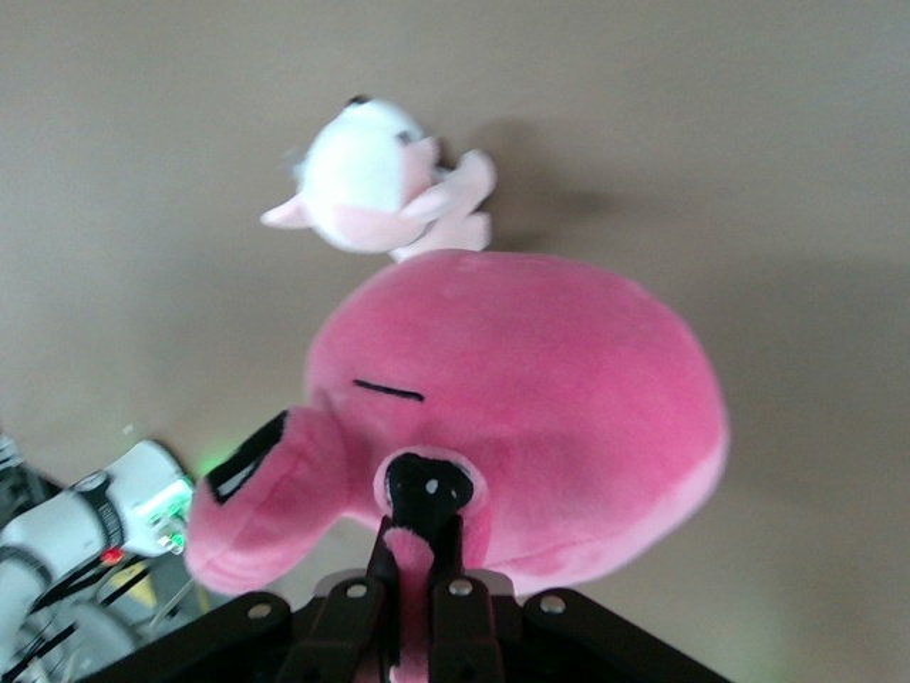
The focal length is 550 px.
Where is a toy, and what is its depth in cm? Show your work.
Position in the image: (374, 191)
Opposite edges: (368, 253), (411, 119)
Span in pixels = sqrt((411 - 368)^2 + (253 - 119)^2) = 141 px
Real span: about 10.7 cm
Depth = focal length * real span / span in pixels = 550 * 10.7 / 141 = 41.7 cm
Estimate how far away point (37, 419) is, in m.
1.216
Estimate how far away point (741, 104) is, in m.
0.400
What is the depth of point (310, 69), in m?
0.566
